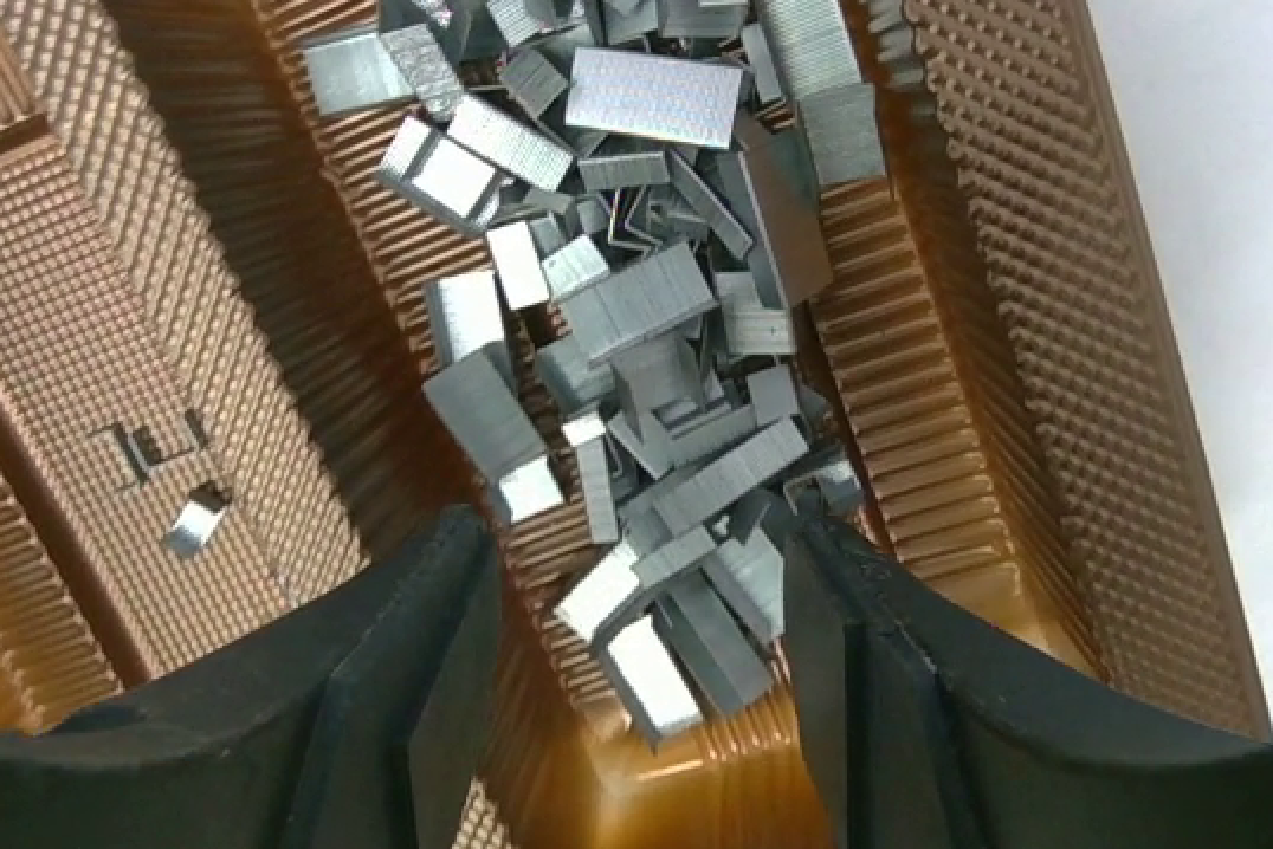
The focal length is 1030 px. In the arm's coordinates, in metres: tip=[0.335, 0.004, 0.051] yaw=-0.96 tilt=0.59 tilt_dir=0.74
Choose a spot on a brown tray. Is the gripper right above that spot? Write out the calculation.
Brown tray: at (36, 242)
Where the gripper would land: (656, 455)
Gap right in the picture ≈ -0.117 m
Gap up in the picture ≈ 0.033 m
Picture right, in the arm's axes = (cos(yaw), sin(yaw)) = (cos(-0.96), sin(-0.96)) = (0.574, -0.819)
Picture up, in the arm's axes = (-sin(yaw), cos(yaw)) = (0.819, 0.574)
Move = gap right · picture right + gap up · picture up = -0.117 · (0.574, -0.819) + 0.033 · (0.819, 0.574) = (-0.040, 0.115) m
Goal = tip + move = (0.335, 0.004) + (-0.040, 0.115) = (0.295, 0.119) m
Length of the move = √((-0.040)² + 0.115²) = 0.122 m
Lined up (within 0.02 m)? 0.122 ≥ 0.02, so no
